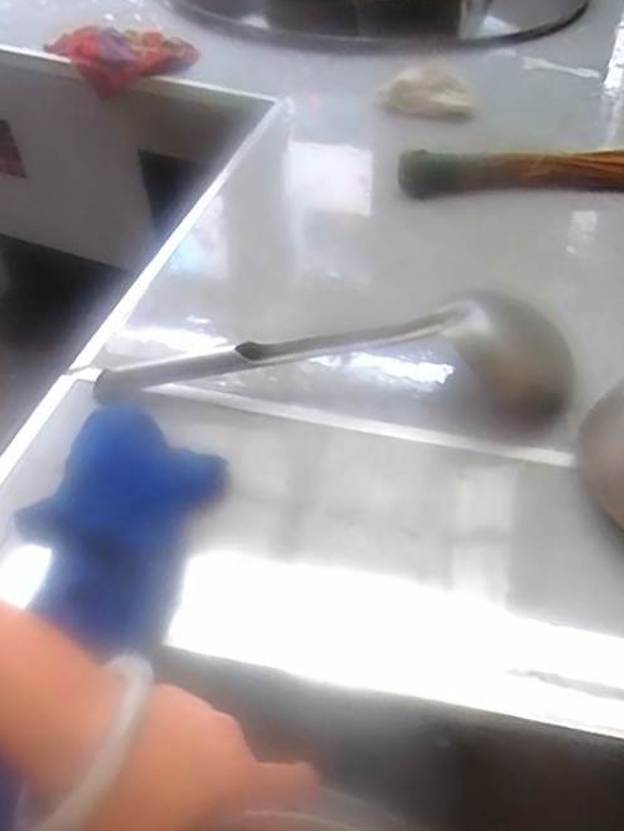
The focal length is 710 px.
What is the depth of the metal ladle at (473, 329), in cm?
54.5
